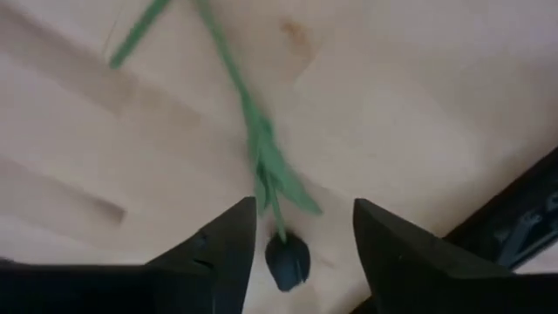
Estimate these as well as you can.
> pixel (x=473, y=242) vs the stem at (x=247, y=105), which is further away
pixel (x=473, y=242)
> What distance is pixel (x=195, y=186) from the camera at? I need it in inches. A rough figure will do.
~8 inches
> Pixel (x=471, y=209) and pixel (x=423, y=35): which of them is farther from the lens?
pixel (x=471, y=209)
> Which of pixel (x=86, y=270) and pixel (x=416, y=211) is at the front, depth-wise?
pixel (x=86, y=270)
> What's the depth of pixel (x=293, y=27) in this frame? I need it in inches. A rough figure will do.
~6 inches
